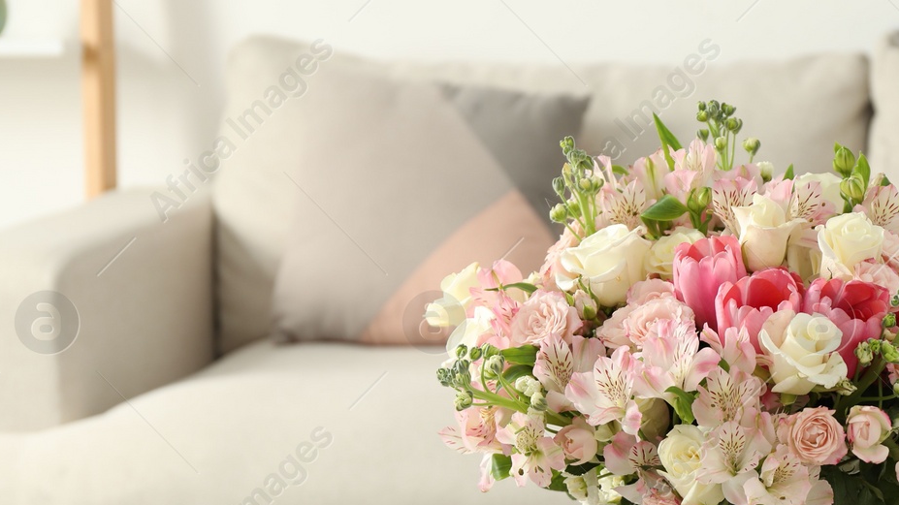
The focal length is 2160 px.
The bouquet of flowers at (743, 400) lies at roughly 102.3 cm from the camera.
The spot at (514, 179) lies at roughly 227.4 cm from the camera.
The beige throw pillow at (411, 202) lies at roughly 224.6 cm from the camera.
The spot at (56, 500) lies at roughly 183.6 cm from the camera.
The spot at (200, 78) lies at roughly 276.9 cm from the camera.
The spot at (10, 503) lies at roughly 184.1 cm from the camera.
